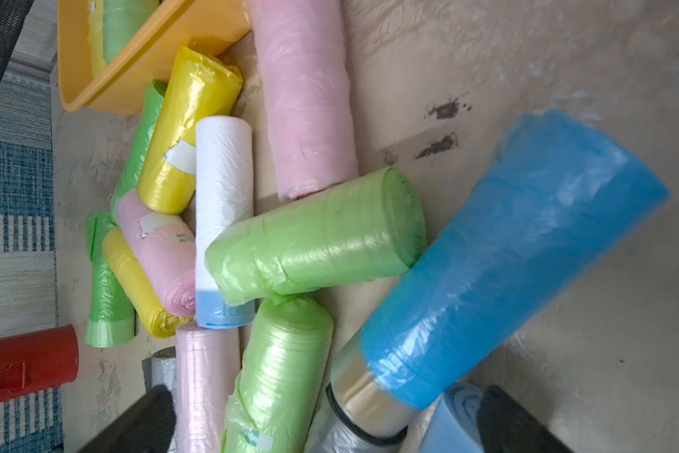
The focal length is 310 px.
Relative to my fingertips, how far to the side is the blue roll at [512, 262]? right: 0.069 meters
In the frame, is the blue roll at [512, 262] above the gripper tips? yes
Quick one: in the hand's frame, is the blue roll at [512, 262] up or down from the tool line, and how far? up: 0.026 meters
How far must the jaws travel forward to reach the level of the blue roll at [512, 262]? 0.037 meters
